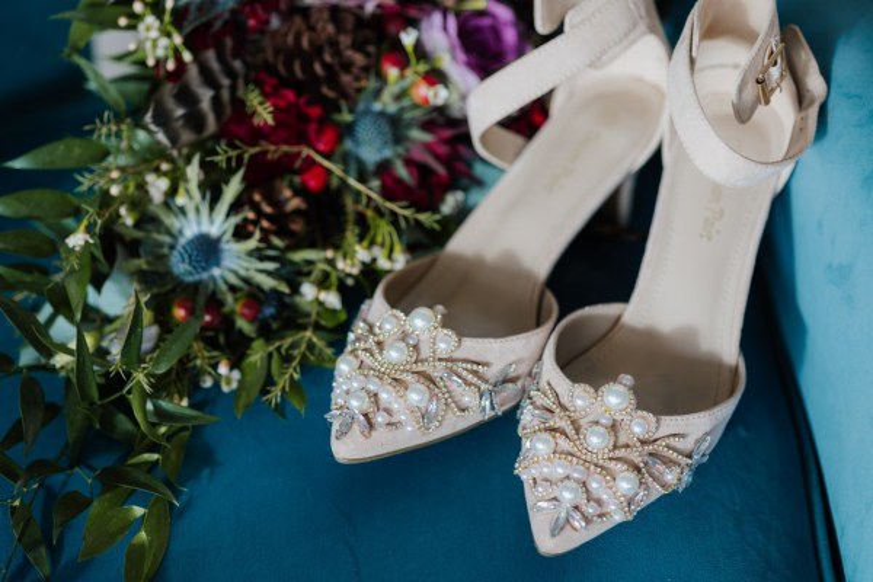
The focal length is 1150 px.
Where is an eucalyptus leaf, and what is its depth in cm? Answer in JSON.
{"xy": [252, 377], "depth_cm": 45.5}
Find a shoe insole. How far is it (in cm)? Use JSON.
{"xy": [693, 272], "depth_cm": 46.9}
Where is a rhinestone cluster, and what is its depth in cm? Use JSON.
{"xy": [409, 377], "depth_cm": 42.3}
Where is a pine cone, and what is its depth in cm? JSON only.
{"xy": [323, 53], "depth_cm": 49.1}
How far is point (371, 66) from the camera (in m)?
0.501
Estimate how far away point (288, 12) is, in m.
0.506
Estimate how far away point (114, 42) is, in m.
0.535
